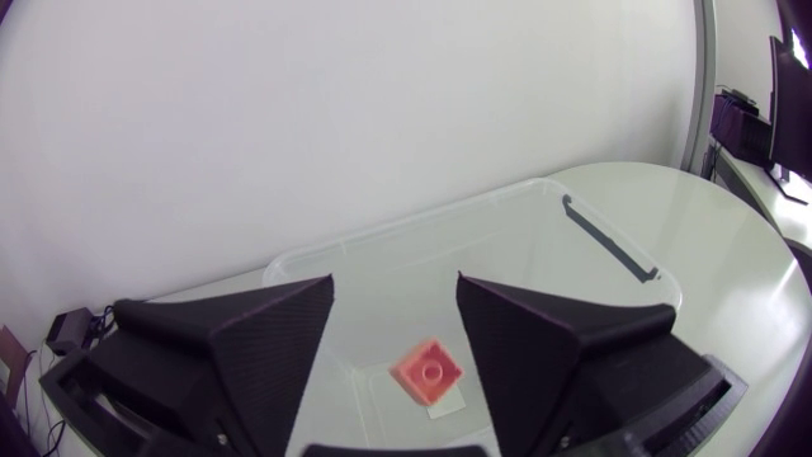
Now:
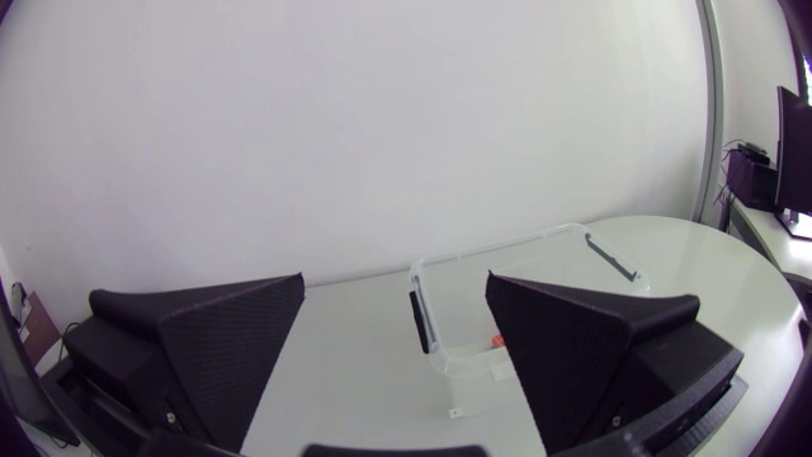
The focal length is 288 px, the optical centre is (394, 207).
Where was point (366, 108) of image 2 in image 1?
[235, 45]
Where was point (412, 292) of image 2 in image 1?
hidden
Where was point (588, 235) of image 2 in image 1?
[566, 198]
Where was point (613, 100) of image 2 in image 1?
[582, 23]
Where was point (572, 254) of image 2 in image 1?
[541, 227]
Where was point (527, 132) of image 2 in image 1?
[466, 55]
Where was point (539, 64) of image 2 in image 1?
out of view
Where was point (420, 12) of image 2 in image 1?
out of view
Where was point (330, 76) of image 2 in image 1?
[191, 16]
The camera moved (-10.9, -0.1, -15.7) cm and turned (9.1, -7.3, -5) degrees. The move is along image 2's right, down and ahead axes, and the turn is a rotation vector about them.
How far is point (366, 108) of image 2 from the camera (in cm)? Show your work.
Match in image 1: (235, 45)
Lens distortion: too large to triangulate
Depth by eye ≈ 53.6 cm
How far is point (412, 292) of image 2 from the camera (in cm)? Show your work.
Match in image 1: hidden, so can't triangulate
Depth by eye ≈ 34.7 cm
